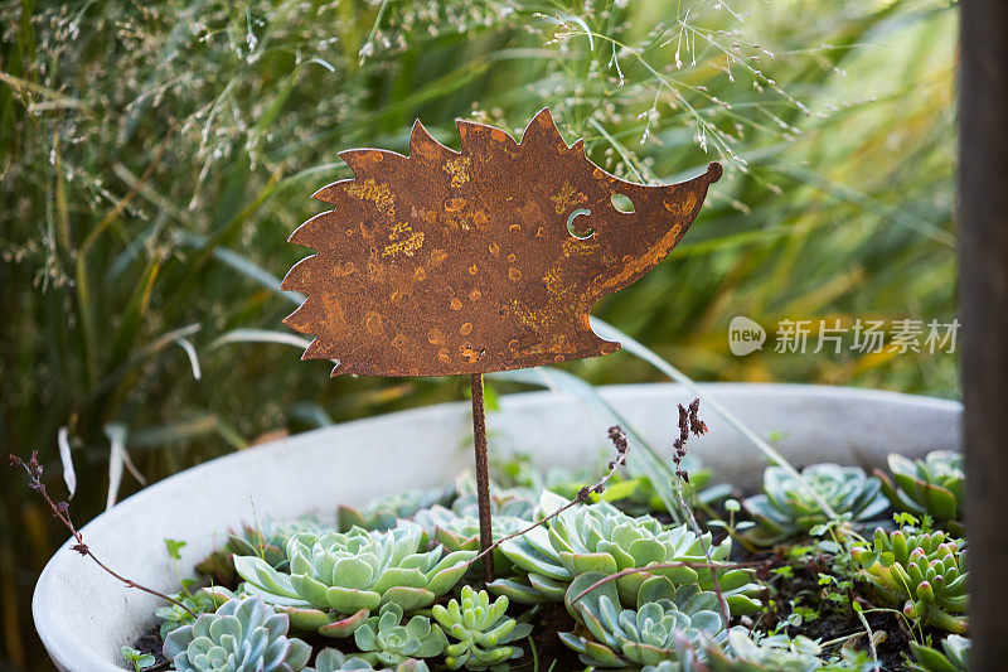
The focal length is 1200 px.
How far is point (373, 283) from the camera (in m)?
0.455
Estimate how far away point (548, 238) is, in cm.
45.7
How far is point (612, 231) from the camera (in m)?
0.457
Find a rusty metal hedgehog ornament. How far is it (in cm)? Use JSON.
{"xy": [475, 256], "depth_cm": 45.6}
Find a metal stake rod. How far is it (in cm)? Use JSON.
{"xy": [481, 472], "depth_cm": 46.3}
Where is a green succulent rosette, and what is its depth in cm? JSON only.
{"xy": [614, 556], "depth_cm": 44.7}
